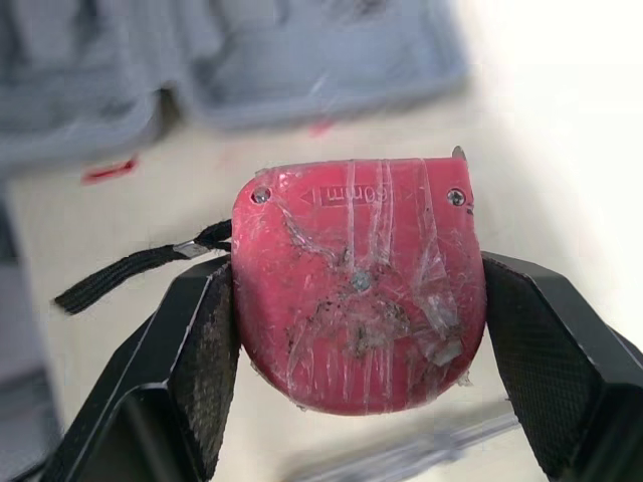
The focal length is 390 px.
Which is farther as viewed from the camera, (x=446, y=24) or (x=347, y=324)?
(x=446, y=24)

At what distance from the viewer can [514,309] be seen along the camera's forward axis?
0.260 feet

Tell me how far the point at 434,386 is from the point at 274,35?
14.9 centimetres

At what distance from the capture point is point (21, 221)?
0.137 m

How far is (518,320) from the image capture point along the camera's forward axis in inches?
3.06

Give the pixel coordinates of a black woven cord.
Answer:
(131, 270)

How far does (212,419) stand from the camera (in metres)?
0.071

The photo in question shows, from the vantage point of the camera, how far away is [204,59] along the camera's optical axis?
0.490ft

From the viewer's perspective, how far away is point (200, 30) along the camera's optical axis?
0.500 ft

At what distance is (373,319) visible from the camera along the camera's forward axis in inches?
3.25

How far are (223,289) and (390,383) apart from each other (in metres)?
0.040

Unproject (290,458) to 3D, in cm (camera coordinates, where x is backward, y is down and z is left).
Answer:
(-13.0, 7.2, 1.0)

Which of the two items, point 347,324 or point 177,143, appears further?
point 177,143

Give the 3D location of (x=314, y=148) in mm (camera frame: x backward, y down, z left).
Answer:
(-162, -38, 3)

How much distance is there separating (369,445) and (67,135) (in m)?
0.150

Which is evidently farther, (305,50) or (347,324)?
(305,50)

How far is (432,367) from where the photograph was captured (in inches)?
3.24

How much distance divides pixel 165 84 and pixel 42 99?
4.5cm
